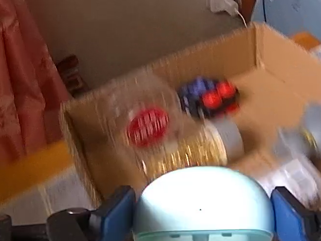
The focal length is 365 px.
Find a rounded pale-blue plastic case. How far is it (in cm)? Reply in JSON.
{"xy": [203, 226], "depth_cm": 12.7}
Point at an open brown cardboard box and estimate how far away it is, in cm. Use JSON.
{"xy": [271, 58], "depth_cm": 42.5}
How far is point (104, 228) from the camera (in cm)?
10.6
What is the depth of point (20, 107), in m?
0.704
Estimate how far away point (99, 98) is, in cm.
35.4
